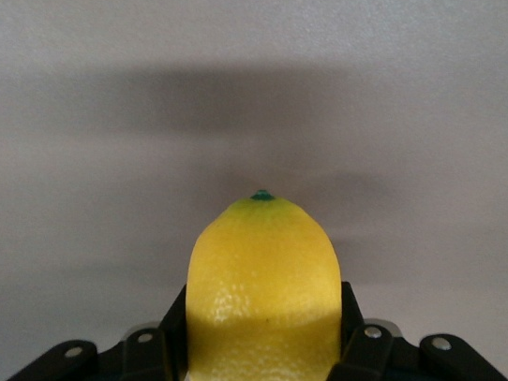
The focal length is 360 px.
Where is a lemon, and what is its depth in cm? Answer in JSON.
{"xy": [264, 277], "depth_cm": 12.0}
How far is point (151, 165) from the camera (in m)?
0.169
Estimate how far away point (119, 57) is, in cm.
15.6
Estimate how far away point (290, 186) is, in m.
0.172
